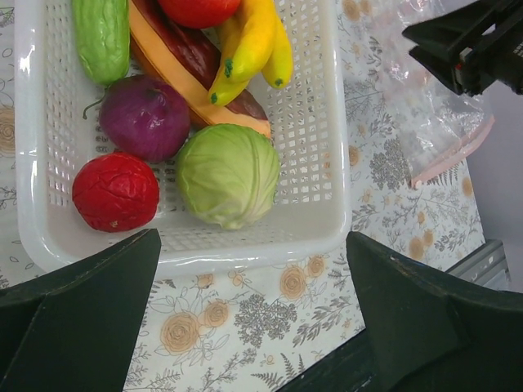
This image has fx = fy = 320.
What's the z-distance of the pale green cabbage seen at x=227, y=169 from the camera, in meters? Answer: Approximately 0.265 meters
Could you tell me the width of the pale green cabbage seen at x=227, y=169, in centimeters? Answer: Approximately 8.9 centimeters
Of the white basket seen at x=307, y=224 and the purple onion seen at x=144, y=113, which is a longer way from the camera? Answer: The white basket
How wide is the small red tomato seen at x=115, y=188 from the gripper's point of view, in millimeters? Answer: Approximately 62 millimeters
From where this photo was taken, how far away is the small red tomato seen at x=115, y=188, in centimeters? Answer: Approximately 23.4 centimeters
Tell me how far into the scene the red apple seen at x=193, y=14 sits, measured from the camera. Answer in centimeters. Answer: Approximately 28.0 centimeters
